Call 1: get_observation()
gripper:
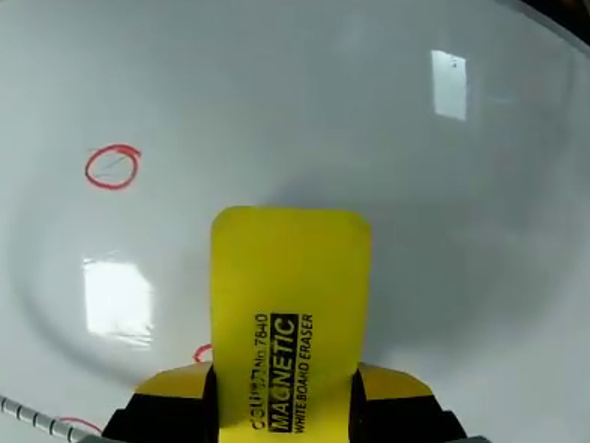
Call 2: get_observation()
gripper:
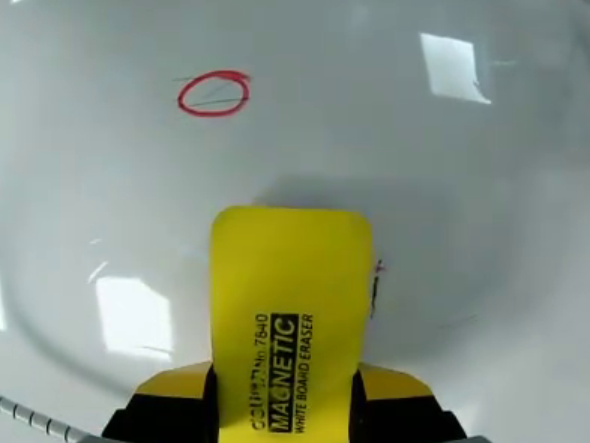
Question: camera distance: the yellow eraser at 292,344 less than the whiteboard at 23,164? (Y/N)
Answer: Y

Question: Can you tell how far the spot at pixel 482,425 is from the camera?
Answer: approx. 12.8 centimeters

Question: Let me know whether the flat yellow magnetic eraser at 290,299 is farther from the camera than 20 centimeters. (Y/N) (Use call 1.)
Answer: N

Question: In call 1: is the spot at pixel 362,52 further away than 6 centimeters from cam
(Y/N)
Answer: Y

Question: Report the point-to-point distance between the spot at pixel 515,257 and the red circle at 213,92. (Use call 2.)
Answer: approx. 16.1 centimeters

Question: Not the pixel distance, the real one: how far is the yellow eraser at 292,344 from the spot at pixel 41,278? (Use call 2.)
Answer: approx. 13.0 centimeters

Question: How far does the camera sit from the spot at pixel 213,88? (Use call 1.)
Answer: approx. 13.3 centimeters

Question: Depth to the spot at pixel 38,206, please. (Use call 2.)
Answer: approx. 11.9 centimeters

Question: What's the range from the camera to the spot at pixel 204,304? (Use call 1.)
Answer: approx. 13.2 centimeters

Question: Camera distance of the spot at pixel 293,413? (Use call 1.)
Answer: approx. 8.3 centimeters

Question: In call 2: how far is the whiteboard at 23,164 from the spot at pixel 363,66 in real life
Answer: approx. 17.7 centimeters

